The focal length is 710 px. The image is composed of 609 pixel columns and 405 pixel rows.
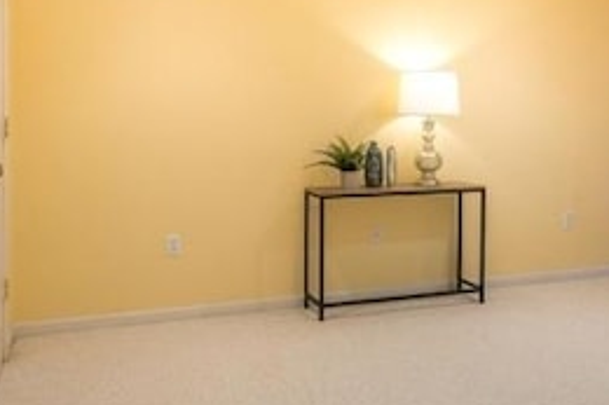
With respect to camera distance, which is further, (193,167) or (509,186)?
(509,186)

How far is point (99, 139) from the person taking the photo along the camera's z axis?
389 cm

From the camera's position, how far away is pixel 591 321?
396cm

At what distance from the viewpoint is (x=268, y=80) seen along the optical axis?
4156 mm

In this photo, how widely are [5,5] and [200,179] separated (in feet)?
4.45

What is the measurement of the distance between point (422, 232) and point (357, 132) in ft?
2.58

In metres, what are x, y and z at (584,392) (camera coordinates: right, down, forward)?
(1.16, 0.77, 2.97)

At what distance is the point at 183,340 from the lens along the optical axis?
3751 mm

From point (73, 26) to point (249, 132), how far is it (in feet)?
3.63

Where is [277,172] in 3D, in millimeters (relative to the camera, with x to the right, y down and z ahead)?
(-151, -192, 4224)

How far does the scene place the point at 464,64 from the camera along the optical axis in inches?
182

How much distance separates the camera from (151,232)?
4029 millimetres

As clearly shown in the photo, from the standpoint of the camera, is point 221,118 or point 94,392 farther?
point 221,118

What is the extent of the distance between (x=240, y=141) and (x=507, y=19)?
6.64 feet

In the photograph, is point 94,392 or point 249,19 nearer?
point 94,392

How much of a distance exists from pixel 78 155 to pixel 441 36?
92.3 inches

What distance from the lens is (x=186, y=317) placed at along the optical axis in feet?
13.5

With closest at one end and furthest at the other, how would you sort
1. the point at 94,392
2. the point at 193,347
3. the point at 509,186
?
1. the point at 94,392
2. the point at 193,347
3. the point at 509,186

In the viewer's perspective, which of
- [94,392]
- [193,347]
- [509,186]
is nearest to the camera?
[94,392]

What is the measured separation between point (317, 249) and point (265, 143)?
0.71 meters

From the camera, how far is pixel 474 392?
301 cm

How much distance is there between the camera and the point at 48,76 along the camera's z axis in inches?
148

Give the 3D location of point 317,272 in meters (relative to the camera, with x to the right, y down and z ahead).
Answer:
(0.09, 0.41, 4.36)
